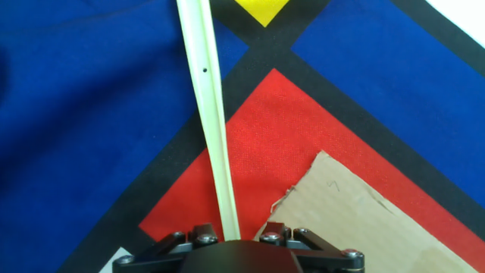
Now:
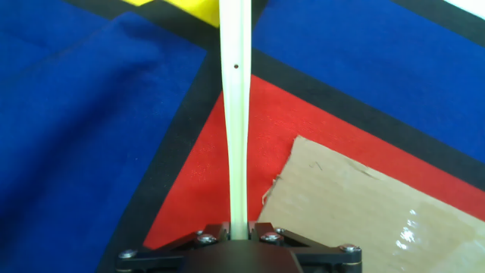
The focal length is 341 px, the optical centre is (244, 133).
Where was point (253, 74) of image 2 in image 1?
[290, 81]
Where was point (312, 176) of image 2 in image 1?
[327, 195]
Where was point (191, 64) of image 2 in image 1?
[232, 56]
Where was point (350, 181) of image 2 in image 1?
[364, 208]
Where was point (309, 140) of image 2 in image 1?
[332, 158]
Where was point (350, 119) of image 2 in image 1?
[376, 146]
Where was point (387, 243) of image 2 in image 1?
out of view
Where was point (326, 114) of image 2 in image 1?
[354, 136]
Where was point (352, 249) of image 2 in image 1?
on the gripper
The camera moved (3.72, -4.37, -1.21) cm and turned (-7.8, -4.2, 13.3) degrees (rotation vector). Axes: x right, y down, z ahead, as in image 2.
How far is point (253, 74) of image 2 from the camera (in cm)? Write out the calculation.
Same point in image 1: (290, 81)
Lens distortion: small
Without the rotation = (290, 81) rotated by (7.8, 4.2, -13.3) degrees = (298, 19)
Disparity in y = 19 - 74 = -55 px
Pixels from centre = 19 - 133 = -114 px
Depth = (focal length * move down - pixels from centre * move ahead) / disparity = (341 * (-4.37) - (-114) * (-1.21)) / (-55) = (-1490.17 - 137.94) / (-55) = -1628.11 / (-55) = 29.6 cm
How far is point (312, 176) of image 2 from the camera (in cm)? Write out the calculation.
Same point in image 1: (327, 195)
Lens distortion: small
Without the rotation = (327, 195) rotated by (7.8, 4.2, -13.3) degrees = (360, 125)
Disparity in y = 125 - 176 = -51 px
Pixels from centre = 125 - 133 = -8 px
Depth = (focal length * move down - pixels from centre * move ahead) / disparity = (341 * (-4.37) - (-8) * (-1.21)) / (-51) = (-1490.17 - 9.68) / (-51) = -1499.85 / (-51) = 29.4 cm
